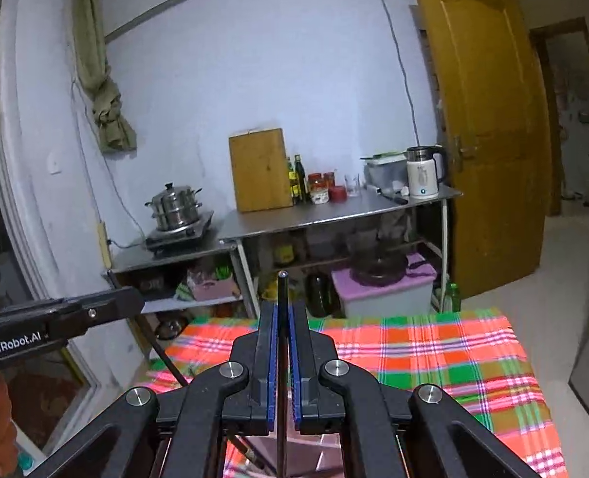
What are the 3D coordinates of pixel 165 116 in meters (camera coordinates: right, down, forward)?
(-0.756, -0.722, 1.547)

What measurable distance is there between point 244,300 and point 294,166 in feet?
2.57

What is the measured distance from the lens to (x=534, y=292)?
1.46 meters

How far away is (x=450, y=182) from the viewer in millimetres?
1396

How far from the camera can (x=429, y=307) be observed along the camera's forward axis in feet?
4.84

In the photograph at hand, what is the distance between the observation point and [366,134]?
5.356ft

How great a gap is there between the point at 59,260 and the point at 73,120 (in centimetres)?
73.9

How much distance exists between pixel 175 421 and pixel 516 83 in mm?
2003

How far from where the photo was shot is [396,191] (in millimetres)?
1474

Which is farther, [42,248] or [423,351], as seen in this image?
[42,248]

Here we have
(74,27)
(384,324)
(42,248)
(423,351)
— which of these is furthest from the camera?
(74,27)

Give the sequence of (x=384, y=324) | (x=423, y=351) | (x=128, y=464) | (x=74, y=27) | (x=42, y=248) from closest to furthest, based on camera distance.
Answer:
(x=128, y=464) → (x=423, y=351) → (x=384, y=324) → (x=42, y=248) → (x=74, y=27)

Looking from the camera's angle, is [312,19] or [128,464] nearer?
[128,464]

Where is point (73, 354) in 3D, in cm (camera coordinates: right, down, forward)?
(-107.4, 57.8, 109.2)

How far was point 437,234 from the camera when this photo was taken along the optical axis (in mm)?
1515

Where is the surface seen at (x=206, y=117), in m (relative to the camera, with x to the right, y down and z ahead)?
(-0.503, -0.698, 1.573)

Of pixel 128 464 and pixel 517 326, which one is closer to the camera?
pixel 128 464

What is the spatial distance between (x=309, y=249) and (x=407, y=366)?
125.6 cm

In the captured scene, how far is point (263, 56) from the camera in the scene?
1475mm

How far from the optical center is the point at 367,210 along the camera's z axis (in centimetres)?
133.3

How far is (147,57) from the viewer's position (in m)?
1.41

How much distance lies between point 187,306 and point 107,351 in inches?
20.60

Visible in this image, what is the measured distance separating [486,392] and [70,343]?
156.3 centimetres
